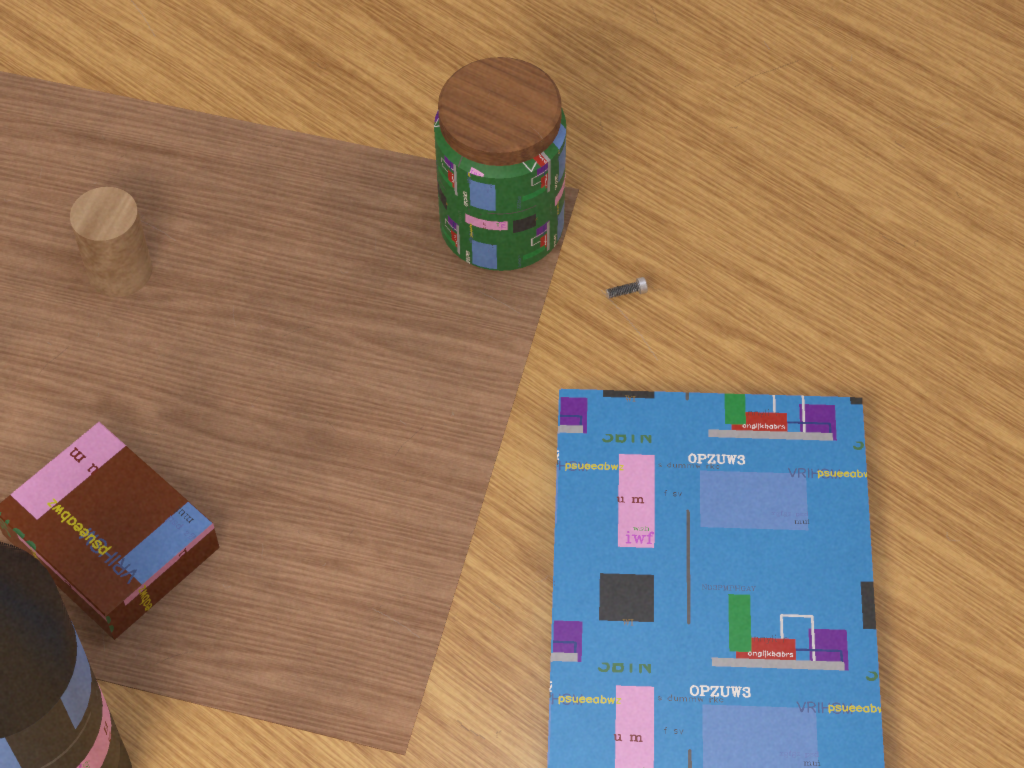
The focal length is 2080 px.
For the surface at <513, 34> versus the jar seen at <500, 163>, the deeper object is the surface at <513, 34>.
Of the two, the surface at <613, 753> and the bolt seen at <628, 288>, the one nearest the camera is the surface at <613, 753>.
The z-distance from the camera to the box seen at <107, 529> is 1.05 m.
The range from the camera to the surface at <978, 145> is 1.22 m.
The surface at <81, 618> has a depth from the camera of 1.06 m.
From the look of it, the surface at <888, 126> is 1.23 m from the camera.
Of the surface at <680, 675> and the surface at <744, 117>, nearest the camera position is the surface at <680, 675>.
